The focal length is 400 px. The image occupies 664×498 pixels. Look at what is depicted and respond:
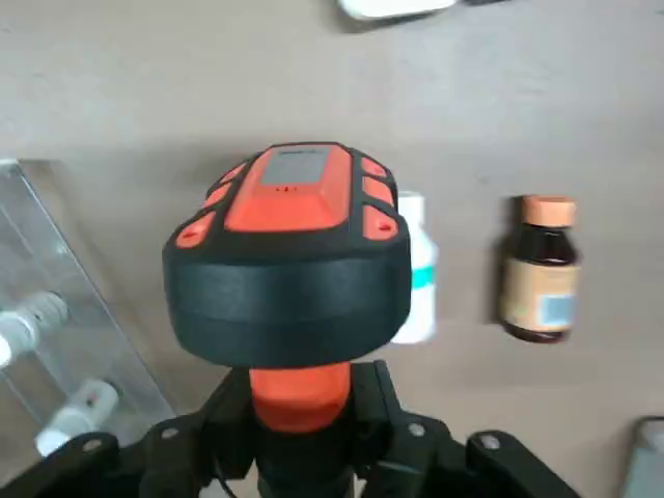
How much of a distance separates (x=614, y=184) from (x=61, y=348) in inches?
17.80

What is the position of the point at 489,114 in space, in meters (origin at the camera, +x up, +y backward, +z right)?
(0.095, -0.274, 0.106)

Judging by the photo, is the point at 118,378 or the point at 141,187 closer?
the point at 141,187

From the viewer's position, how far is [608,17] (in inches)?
10.05

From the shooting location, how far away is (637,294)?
320 mm

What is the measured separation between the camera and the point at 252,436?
116 millimetres

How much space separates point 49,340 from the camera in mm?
328

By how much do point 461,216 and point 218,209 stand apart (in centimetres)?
23.3

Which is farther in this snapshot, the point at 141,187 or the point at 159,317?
the point at 159,317

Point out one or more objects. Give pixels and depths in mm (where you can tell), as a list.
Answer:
- white medicine bottle (417, 271)
- barcode scanner (291, 260): 76 mm

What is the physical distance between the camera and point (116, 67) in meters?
0.261

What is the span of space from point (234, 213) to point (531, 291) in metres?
0.240

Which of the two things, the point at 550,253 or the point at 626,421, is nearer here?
the point at 550,253

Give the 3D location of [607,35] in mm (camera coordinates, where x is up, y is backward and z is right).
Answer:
(142, -259, 177)

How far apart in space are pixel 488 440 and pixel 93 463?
91mm

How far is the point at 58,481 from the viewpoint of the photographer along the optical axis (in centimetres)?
8.3

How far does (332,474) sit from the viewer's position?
0.379ft

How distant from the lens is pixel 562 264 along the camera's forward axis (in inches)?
10.47
